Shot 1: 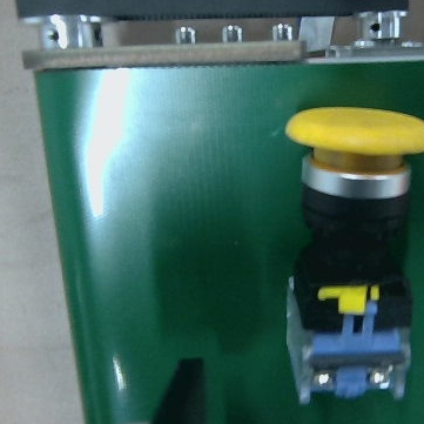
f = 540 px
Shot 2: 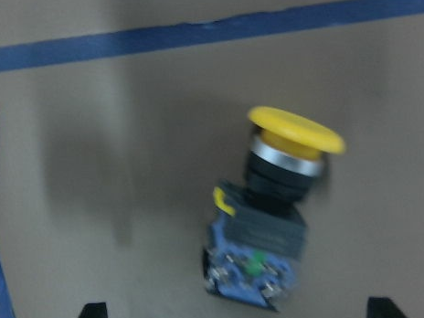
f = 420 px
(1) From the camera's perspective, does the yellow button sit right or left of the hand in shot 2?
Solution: right
